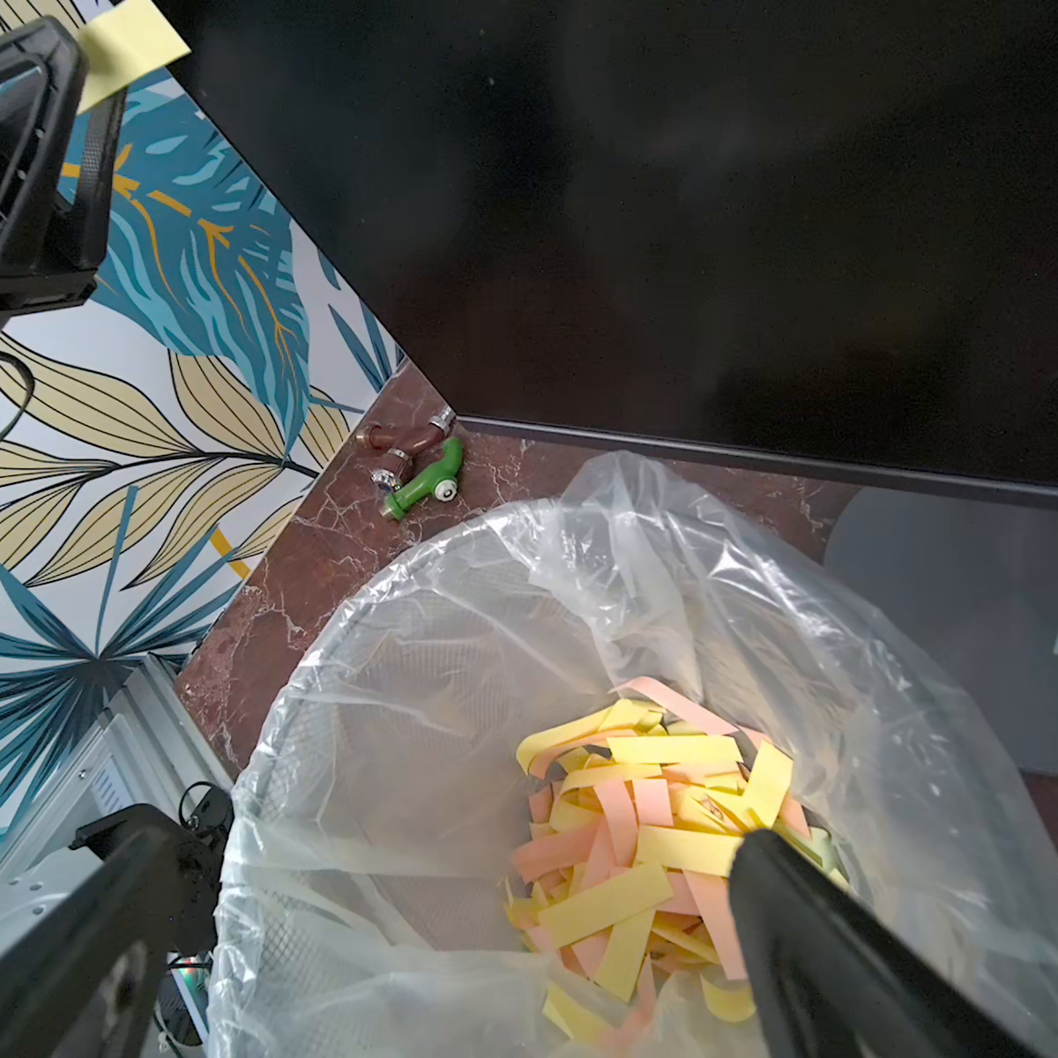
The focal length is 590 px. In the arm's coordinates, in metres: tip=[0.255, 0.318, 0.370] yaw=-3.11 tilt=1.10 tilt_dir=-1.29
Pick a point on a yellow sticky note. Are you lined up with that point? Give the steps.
Yellow sticky note: pixel (638, 890)
Where the gripper would land if it went straight down: (692, 918)
Gap right in the picture ≈ -0.026 m
Gap up in the picture ≈ 0.012 m
Picture right, in the arm's axes = (cos(yaw), sin(yaw)) = (cos(-3.11), sin(-3.11)) = (-1.000, -0.032)
Picture up, in the arm's axes = (-sin(yaw), cos(yaw)) = (0.032, -1.000)
Move = gap right * picture right + gap up * picture up = -0.026 * (-1.000, -0.032) + 0.012 * (0.032, -1.000) = (0.026, -0.011) m
Target = tip + move = (0.255, 0.318) + (0.026, -0.011) = (0.281, 0.307) m
Distance to move = sqrt(0.026^2 + (-0.011)^2) = 0.028 m
Lined up (within 0.02 m)? 0.028 >= 0.02, so no
